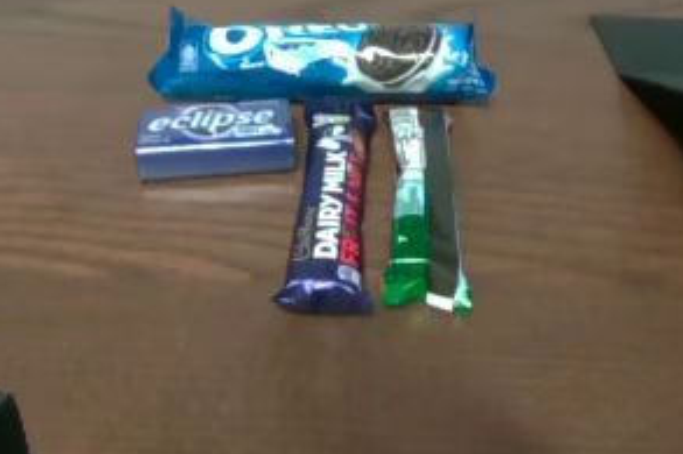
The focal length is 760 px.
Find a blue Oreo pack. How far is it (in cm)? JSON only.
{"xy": [369, 61], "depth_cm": 40.9}
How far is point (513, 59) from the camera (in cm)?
49.0
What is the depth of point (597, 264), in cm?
34.6
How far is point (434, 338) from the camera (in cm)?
30.9
